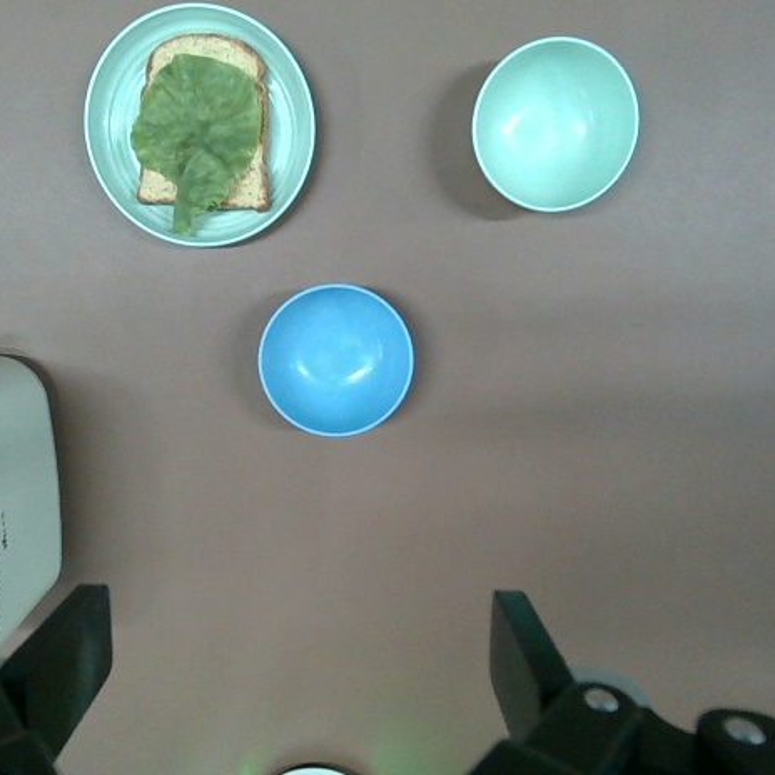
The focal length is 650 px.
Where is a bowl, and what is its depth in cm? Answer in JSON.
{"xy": [555, 124], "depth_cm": 56.4}
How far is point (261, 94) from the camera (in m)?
0.55
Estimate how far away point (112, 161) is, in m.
0.57
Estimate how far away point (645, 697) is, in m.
0.69
